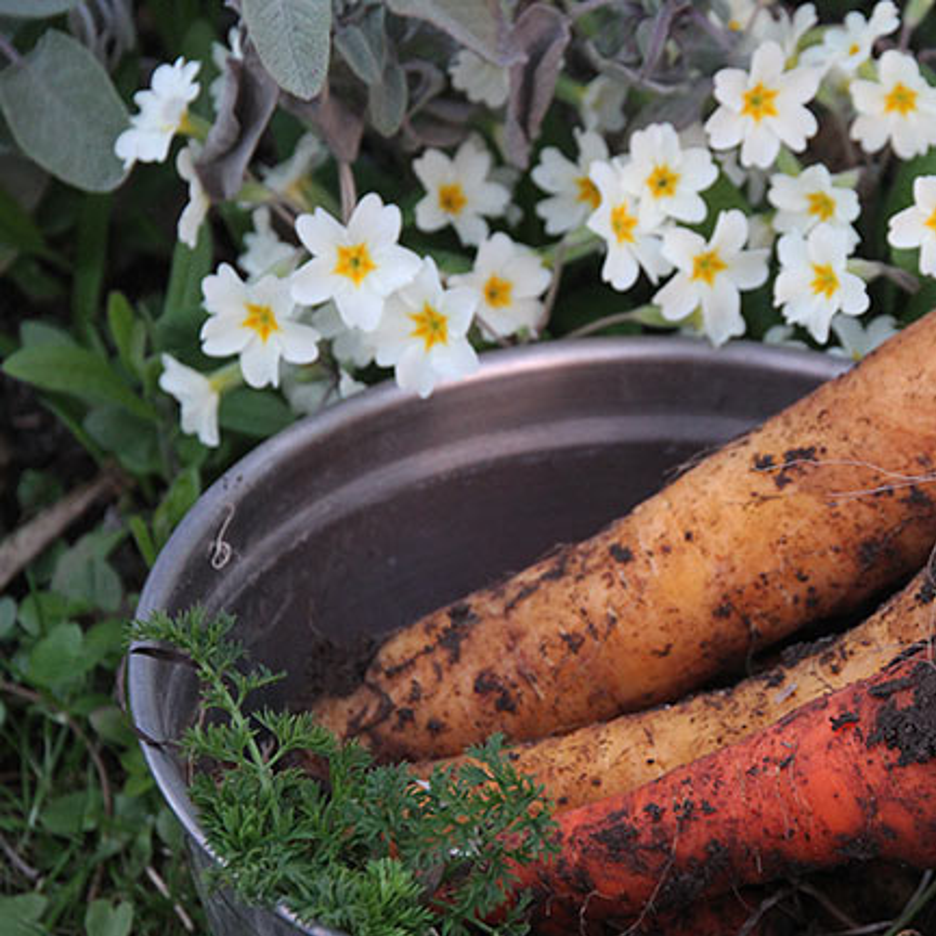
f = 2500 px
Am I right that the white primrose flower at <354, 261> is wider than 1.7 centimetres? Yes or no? Yes.
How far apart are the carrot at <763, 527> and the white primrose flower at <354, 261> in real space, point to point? 11 centimetres.
